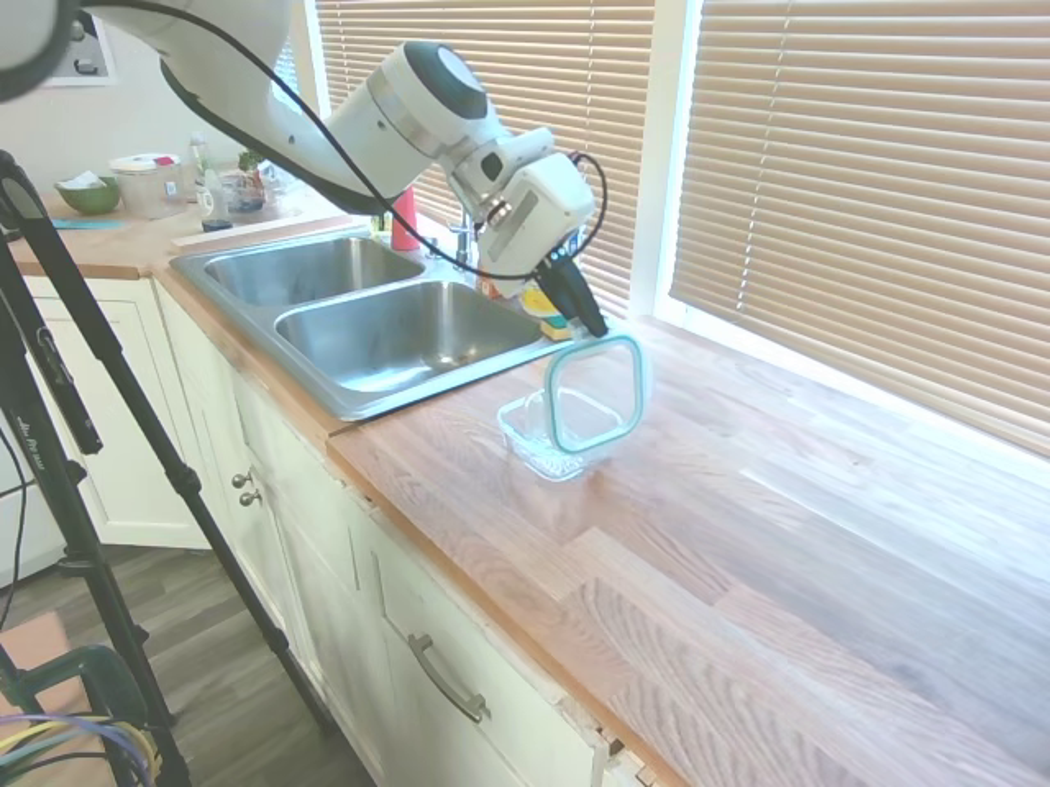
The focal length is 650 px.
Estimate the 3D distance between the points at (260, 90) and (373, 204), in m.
0.179
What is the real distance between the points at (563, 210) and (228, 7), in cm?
30.7
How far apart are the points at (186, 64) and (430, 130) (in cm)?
21.5
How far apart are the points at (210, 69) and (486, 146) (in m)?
0.283
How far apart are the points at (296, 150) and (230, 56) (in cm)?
13.2
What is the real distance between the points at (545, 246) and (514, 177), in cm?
7.4
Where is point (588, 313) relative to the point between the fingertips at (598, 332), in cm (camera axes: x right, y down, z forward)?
-1.2, -1.8, -1.3
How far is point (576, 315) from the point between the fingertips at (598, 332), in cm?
2.9
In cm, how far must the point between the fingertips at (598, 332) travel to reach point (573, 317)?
3.0
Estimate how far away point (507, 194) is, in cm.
64.4
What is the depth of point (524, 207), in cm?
65.2
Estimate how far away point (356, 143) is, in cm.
59.4
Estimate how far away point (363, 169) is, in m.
0.605
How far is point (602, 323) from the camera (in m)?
0.685
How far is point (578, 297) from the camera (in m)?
0.675
